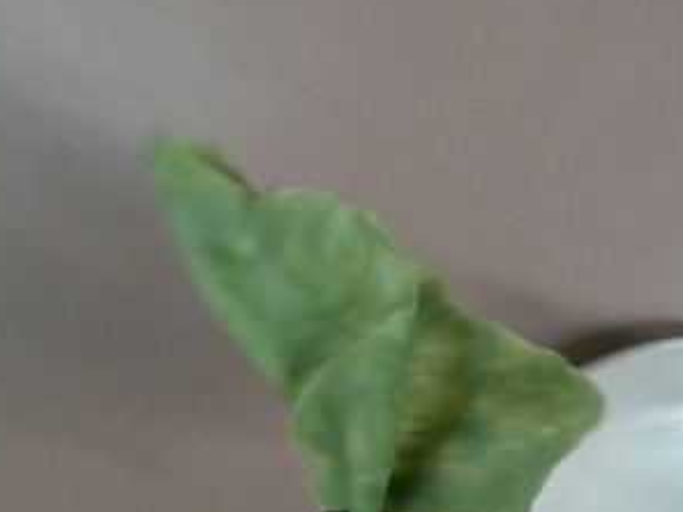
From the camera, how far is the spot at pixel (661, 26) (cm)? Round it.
34 cm.
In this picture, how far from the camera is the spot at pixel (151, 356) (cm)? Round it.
37 cm.
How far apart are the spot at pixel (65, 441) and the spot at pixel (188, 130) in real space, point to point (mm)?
136 mm.
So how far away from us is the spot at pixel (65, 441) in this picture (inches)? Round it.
15 in.
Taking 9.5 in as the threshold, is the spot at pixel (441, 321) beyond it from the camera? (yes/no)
No.
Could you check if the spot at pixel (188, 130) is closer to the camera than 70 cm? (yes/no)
Yes.
